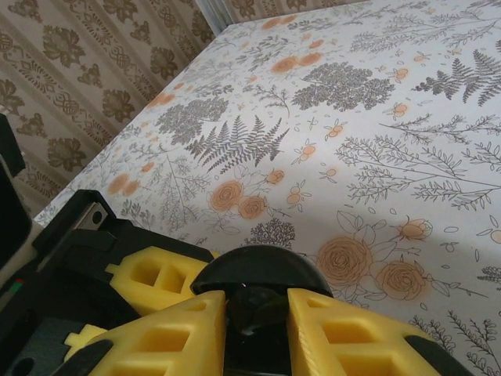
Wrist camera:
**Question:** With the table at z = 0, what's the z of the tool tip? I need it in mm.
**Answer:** 128 millimetres

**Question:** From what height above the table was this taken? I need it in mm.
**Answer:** 212 millimetres

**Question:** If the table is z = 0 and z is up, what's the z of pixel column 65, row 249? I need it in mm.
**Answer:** 152 millimetres

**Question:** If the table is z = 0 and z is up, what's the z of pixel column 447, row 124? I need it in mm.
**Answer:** 0 millimetres

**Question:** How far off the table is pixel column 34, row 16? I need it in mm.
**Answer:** 209 millimetres

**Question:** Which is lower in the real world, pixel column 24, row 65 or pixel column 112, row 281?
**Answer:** pixel column 112, row 281

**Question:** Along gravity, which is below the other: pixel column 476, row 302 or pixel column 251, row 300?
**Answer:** pixel column 476, row 302

